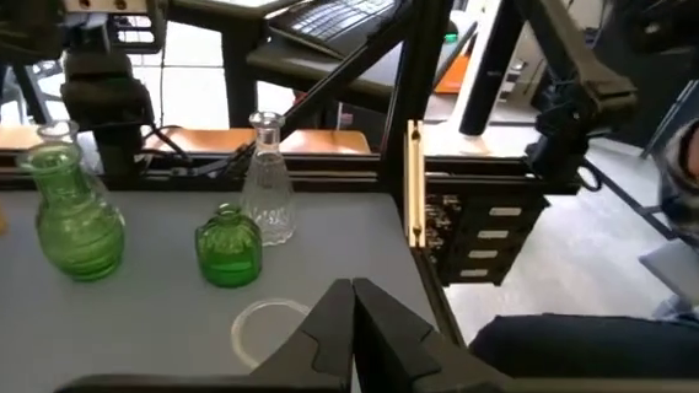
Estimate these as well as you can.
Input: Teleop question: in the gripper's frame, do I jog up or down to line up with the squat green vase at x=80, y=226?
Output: down
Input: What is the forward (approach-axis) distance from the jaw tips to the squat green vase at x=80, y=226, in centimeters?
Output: 24.5
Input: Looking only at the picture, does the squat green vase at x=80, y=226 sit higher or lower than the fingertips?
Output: higher
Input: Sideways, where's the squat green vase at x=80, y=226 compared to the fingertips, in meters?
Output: 0.224 left
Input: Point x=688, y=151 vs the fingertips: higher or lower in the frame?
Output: higher
